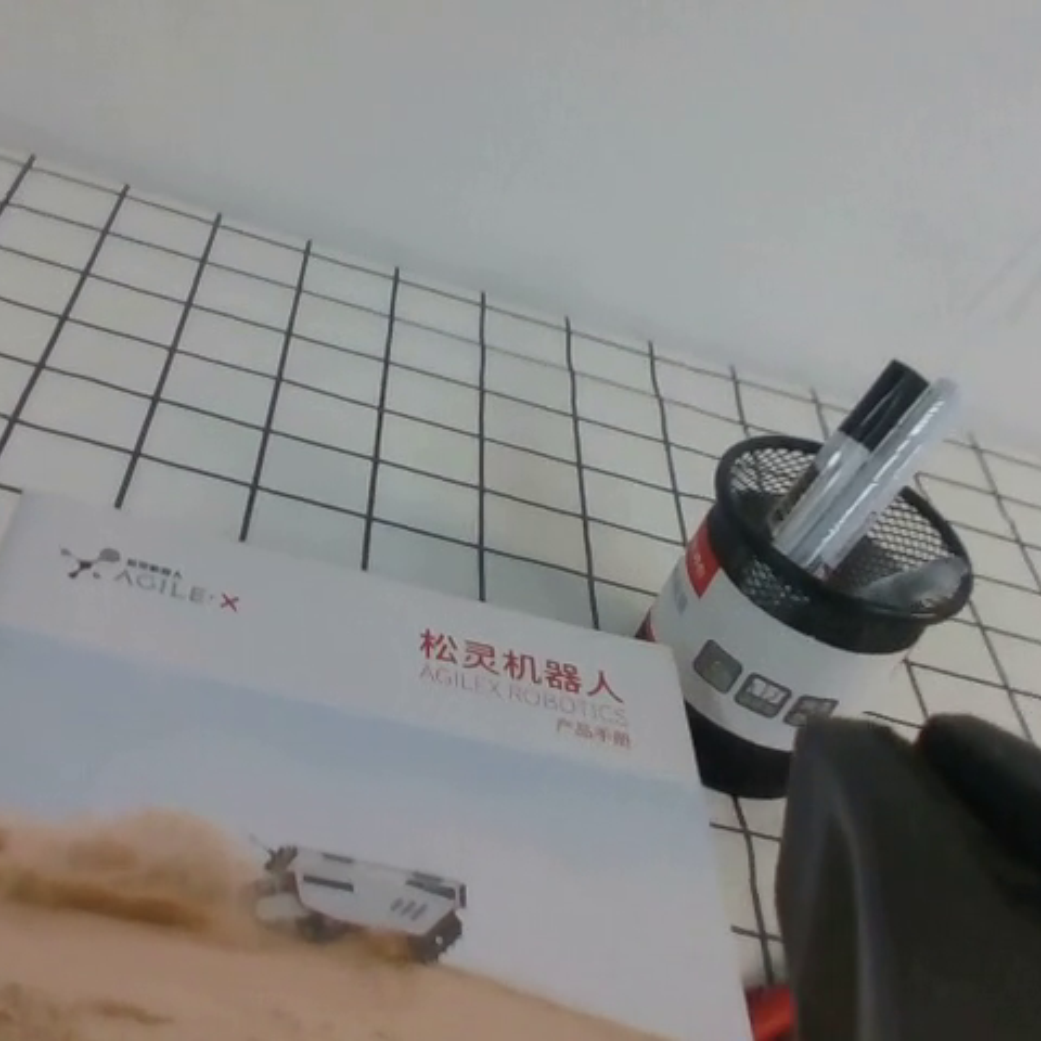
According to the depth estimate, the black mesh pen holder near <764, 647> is 435 millimetres from the camera.
